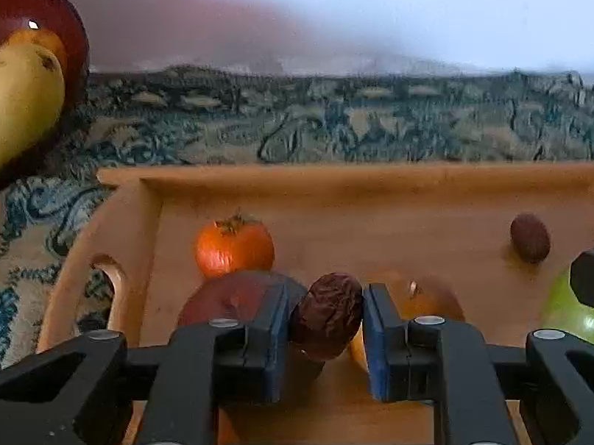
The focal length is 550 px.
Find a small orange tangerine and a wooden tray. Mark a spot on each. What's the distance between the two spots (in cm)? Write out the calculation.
Small orange tangerine: pixel (234, 245), depth ≈ 27.2 cm
Wooden tray: pixel (366, 187), depth ≈ 35.1 cm
Difference across the image ≈ 7.6 cm
Depth difference = 35.1 - 27.2 = 7.9 cm
Distance = √(difference across the image² + depth difference²) = √(7.6² + 7.9²) = 11.0 cm
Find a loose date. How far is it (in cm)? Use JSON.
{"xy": [529, 237], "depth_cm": 30.8}
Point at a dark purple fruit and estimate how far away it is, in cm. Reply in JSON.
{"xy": [232, 297], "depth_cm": 22.1}
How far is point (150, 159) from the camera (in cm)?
39.3
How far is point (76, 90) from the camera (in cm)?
39.9
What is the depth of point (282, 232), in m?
0.32
